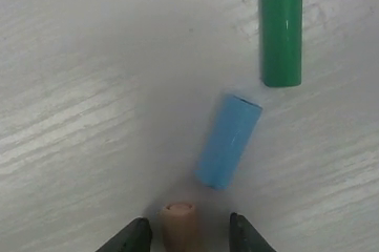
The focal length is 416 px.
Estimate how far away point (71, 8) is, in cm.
13.0
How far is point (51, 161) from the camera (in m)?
0.143
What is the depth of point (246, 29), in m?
0.133
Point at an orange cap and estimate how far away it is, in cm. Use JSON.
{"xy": [182, 247], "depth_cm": 14.5}
